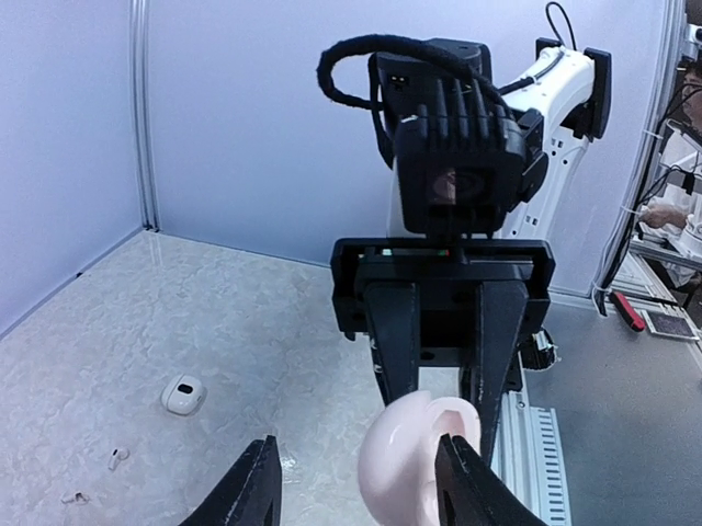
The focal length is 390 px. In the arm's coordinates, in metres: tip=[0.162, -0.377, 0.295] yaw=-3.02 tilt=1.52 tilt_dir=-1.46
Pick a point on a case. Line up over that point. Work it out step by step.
Case: at (410, 460)
Spot straight below the gripper: (353, 473)
Error right in the image ≈ 0.016 m
Error up in the image ≈ 0.003 m
Image right, in the arm's axes = (cos(yaw), sin(yaw)) = (cos(-3.02), sin(-3.02)) = (-0.993, -0.121)
Image up, in the arm's axes = (-sin(yaw), cos(yaw)) = (0.121, -0.993)
Move = error right × image right + error up × image up = 0.016 × (-0.993, -0.121) + 0.003 × (0.121, -0.993) = (-0.016, -0.005) m
New position = tip + move = (0.162, -0.377) + (-0.016, -0.005) = (0.146, -0.382) m
Length of the move = √((-0.016)² + (-0.005)²) = 0.017 m
Lined up already (within 0.02 m)? 0.017 < 0.02, so yes
